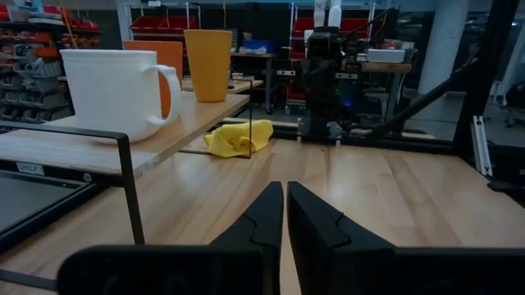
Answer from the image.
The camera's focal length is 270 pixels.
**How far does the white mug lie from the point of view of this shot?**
Approx. 243 mm.

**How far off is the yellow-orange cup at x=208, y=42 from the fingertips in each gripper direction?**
Left: 108 mm, up: 75 mm, forward: 400 mm.

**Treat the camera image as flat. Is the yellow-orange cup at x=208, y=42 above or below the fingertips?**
Above.

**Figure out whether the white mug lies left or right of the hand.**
Left.

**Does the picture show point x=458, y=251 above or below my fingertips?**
Below.

